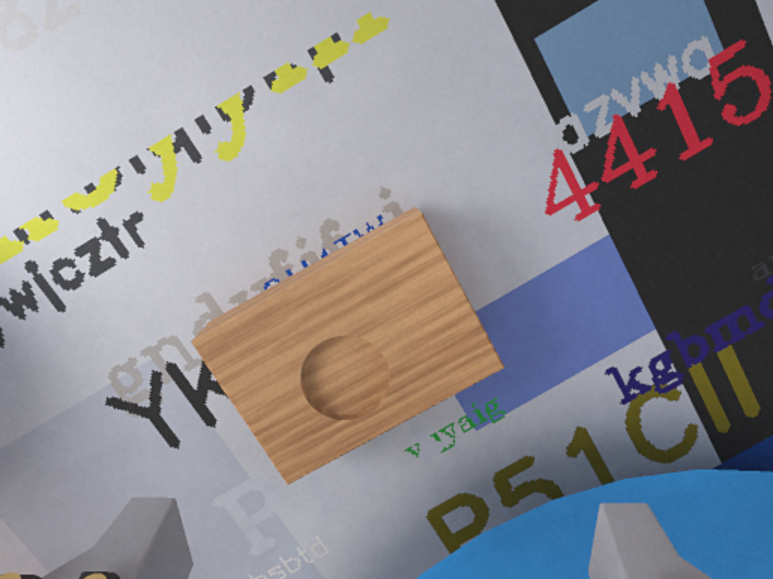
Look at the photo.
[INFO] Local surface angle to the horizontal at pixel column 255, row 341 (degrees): 0
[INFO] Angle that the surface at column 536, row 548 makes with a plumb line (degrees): 73
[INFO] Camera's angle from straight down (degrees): 12
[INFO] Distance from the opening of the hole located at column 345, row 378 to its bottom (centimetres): 0.4
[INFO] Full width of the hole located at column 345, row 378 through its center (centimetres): 2.5
